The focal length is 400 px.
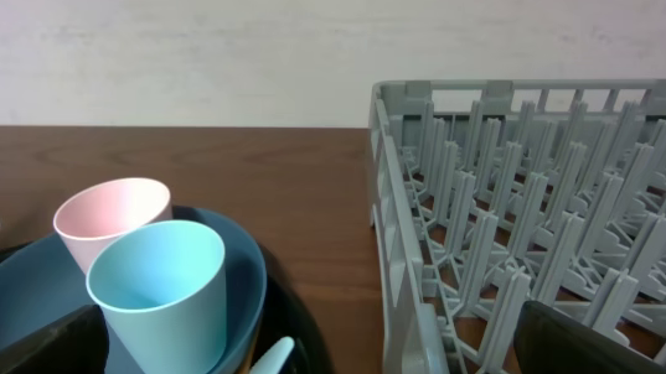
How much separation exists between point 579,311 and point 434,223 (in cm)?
13.7

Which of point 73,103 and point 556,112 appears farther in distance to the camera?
point 73,103

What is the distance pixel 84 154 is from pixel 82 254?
36.2 cm

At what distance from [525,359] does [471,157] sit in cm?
40.3

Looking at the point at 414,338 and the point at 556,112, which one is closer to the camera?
the point at 414,338

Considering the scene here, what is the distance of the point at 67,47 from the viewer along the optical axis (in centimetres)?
57.1

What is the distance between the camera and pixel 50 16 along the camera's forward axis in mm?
550

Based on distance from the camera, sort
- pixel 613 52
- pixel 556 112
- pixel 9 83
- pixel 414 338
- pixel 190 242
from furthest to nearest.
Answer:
pixel 9 83 > pixel 613 52 > pixel 556 112 > pixel 190 242 > pixel 414 338

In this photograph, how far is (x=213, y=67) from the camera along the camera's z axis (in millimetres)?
576

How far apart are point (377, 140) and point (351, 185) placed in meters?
0.102

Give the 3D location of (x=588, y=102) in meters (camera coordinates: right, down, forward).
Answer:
(0.303, -0.101, 0.493)

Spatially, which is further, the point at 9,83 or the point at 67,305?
the point at 9,83

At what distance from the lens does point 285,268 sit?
352 millimetres

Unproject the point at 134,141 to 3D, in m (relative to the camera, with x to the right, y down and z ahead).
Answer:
(-0.293, -0.067, 0.578)

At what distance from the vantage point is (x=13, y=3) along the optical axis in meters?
0.543

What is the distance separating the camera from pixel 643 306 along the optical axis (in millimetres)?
291

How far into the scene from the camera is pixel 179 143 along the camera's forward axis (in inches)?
22.59

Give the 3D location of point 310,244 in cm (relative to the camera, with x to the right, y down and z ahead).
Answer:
(-2.1, 5.5, 38.0)

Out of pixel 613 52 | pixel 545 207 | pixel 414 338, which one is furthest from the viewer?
pixel 613 52

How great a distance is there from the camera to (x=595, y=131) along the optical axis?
17.72 inches

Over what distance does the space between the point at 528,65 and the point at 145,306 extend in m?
0.548

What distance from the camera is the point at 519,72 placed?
1.845 ft

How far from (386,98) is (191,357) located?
358 millimetres
